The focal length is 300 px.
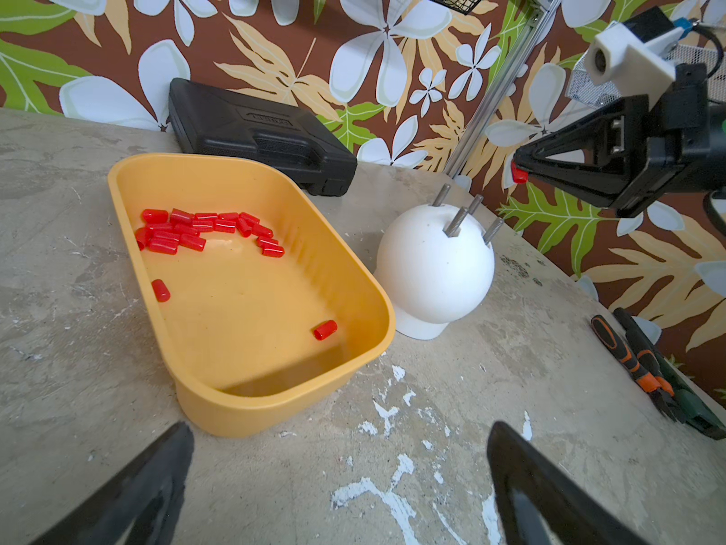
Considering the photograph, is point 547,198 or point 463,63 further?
point 547,198

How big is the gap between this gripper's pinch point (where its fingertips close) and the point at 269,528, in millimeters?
124

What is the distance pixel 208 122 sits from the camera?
34.9 cm

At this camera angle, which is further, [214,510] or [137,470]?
[214,510]

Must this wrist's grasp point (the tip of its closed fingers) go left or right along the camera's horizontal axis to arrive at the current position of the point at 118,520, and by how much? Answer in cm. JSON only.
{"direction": "left", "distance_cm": 4.6}

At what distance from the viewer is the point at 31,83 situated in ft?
1.13

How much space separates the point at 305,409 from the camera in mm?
227

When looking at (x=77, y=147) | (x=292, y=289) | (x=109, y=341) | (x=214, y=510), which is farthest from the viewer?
(x=77, y=147)

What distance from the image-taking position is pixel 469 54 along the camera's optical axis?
68.4cm

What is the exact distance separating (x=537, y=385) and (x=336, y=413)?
253 mm

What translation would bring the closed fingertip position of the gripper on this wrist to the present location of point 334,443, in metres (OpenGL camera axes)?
(-0.015, -0.066, -0.123)

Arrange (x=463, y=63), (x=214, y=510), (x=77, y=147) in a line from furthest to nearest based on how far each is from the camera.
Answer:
(x=463, y=63), (x=77, y=147), (x=214, y=510)

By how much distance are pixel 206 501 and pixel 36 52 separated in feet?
1.64

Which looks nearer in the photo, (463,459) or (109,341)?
(109,341)

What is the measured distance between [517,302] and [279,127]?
0.43m

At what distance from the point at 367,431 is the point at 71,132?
1.476 ft

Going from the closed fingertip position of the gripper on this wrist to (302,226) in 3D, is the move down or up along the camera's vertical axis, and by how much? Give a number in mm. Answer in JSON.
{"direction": "up", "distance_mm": 93}

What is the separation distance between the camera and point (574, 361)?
430 millimetres

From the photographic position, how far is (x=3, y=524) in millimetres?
130

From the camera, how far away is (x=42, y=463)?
14.8cm

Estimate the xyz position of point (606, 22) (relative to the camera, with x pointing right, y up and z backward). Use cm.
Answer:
(48.0, 46.4, -62.9)

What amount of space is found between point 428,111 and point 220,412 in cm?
75.0

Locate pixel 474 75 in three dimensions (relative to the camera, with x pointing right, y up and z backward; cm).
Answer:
(26.1, 43.6, -73.3)

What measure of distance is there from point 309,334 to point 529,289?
422 millimetres

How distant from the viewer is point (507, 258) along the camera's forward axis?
1.942 feet

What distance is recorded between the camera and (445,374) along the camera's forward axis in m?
0.31

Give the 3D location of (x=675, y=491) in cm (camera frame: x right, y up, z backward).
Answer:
(31.6, -20.8, -33.6)
